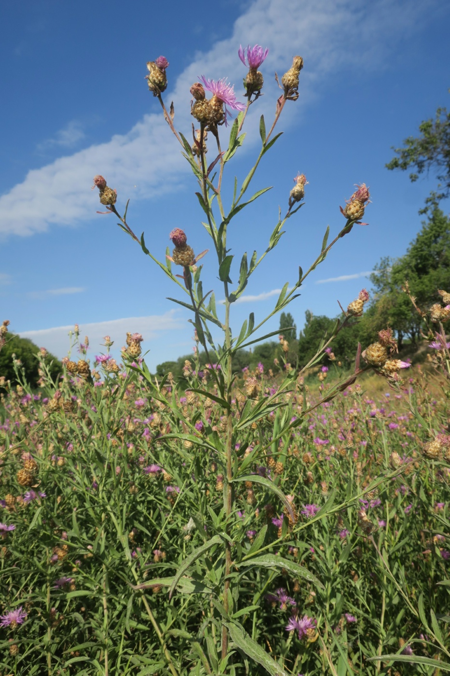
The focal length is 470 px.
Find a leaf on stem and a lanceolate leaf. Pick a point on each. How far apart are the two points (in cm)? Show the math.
Leaf on stem: pixel (192, 559), depth ≈ 30.9 cm
Lanceolate leaf: pixel (281, 564), depth ≈ 32.4 cm
Gap across the image ≈ 6.1 cm
Depth gap = 32.4 - 30.9 = 1.5 cm
Total distance = √(gap across the image² + depth gap²) = √(6.1² + 1.5²) = 6.3 cm
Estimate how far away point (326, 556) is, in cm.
48.4
